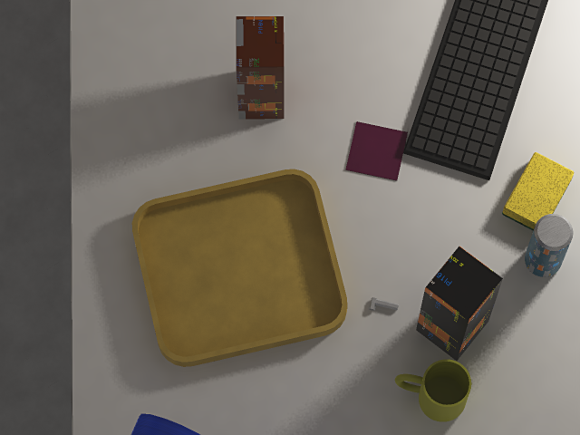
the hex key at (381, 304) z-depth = 3.10 m
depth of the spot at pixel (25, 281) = 4.10 m
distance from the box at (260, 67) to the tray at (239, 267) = 0.30 m
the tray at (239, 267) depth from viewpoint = 3.13 m
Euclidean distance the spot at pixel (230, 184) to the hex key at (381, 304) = 0.27 m
